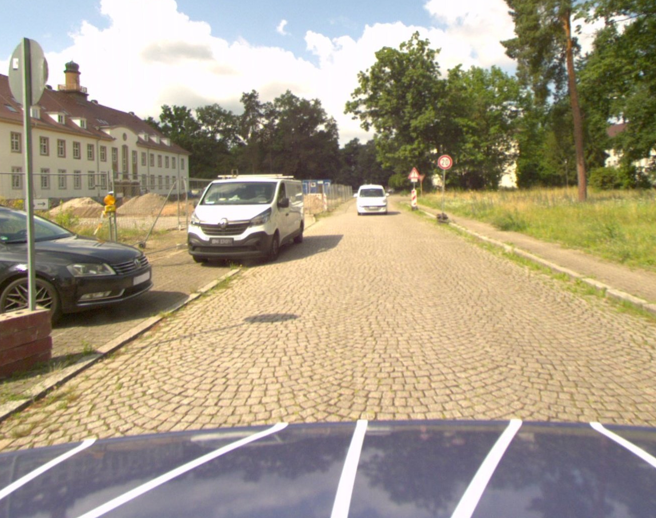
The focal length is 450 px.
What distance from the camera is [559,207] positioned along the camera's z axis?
19.2 metres

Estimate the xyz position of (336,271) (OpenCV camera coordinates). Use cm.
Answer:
(24, 22, 934)

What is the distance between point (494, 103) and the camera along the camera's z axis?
54628 mm

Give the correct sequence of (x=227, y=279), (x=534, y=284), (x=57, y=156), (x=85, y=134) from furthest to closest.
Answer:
(x=85, y=134) → (x=57, y=156) → (x=227, y=279) → (x=534, y=284)

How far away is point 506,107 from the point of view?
52.1 metres

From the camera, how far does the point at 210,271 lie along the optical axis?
401 inches

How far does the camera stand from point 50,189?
5615 centimetres

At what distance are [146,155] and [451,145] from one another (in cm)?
5416

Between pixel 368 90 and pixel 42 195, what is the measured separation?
39.5 meters

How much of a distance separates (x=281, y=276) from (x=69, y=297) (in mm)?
4151

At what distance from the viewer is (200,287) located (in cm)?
871

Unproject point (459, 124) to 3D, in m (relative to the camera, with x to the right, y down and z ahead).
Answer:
(15.98, -16.12, 51.62)

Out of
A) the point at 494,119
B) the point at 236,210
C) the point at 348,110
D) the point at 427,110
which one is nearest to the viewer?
the point at 236,210

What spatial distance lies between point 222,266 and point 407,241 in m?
5.55

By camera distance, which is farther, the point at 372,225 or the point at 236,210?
the point at 372,225

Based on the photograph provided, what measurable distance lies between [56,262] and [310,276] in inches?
172

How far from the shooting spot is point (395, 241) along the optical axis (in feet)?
44.2

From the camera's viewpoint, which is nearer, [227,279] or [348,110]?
[227,279]

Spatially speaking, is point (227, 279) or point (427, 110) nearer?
point (227, 279)

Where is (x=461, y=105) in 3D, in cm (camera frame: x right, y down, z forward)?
(1438, -1619, 4522)

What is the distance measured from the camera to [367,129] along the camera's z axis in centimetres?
4824

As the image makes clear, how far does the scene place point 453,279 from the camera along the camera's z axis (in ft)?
25.7

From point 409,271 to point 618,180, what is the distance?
2235 inches
